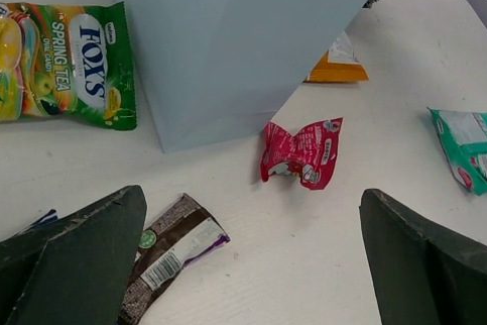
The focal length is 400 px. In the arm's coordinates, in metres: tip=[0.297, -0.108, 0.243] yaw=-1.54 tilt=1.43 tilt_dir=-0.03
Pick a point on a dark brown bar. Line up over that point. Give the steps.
Dark brown bar: at (167, 254)
Spot straight below the gripper: (157, 295)
Error right in the image ≈ 0.003 m
Error up in the image ≈ 0.031 m
Image right, in the arm's axes = (cos(yaw), sin(yaw)) = (cos(-1.54), sin(-1.54)) = (0.031, -1.000)
Image up, in the arm's axes = (-sin(yaw), cos(yaw)) = (1.000, 0.031)
Move = error right × image right + error up × image up = 0.003 × (0.031, -1.000) + 0.031 × (1.000, 0.031) = (0.031, -0.002) m
Goal = tip + move = (0.297, -0.108) + (0.031, -0.002) = (0.328, -0.110) m
Length of the move = √(0.031² + (-0.002)²) = 0.031 m
Lined up before moving (within 0.02 m)? 0.031 ≥ 0.02, so no
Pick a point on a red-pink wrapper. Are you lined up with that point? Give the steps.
Red-pink wrapper: at (302, 151)
Spot straight below the gripper: (157, 295)
Error right in the image ≈ 0.127 m
Error up in the image ≈ 0.150 m
Image right, in the arm's axes = (cos(yaw), sin(yaw)) = (cos(-1.54), sin(-1.54)) = (0.031, -1.000)
Image up, in the arm's axes = (-sin(yaw), cos(yaw)) = (1.000, 0.031)
Move = error right × image right + error up × image up = 0.127 × (0.031, -1.000) + 0.150 × (1.000, 0.031) = (0.154, -0.122) m
Goal = tip + move = (0.297, -0.108) + (0.154, -0.122) = (0.451, -0.230) m
Length of the move = √(0.154² + (-0.122)²) = 0.196 m
Lined up (within 0.02 m)? 0.196 ≥ 0.02, so no
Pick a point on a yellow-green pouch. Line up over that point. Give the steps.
Yellow-green pouch: at (36, 58)
Spot straight below the gripper: (157, 295)
Error right in the image ≈ -0.134 m
Error up in the image ≈ 0.181 m
Image right, in the arm's axes = (cos(yaw), sin(yaw)) = (cos(-1.54), sin(-1.54)) = (0.031, -1.000)
Image up, in the arm's axes = (-sin(yaw), cos(yaw)) = (1.000, 0.031)
Move = error right × image right + error up × image up = -0.134 × (0.031, -1.000) + 0.181 × (1.000, 0.031) = (0.177, 0.140) m
Goal = tip + move = (0.297, -0.108) + (0.177, 0.140) = (0.474, 0.032) m
Length of the move = √(0.177² + 0.140²) = 0.226 m
Lined up before moving (within 0.02 m)? 0.226 ≥ 0.02, so no
